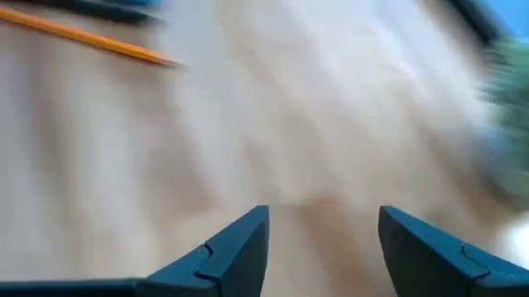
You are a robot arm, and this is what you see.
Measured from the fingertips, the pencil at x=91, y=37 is 8.8 inches away.
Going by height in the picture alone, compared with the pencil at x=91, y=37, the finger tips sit lower.
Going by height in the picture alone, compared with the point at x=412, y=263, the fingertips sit higher.
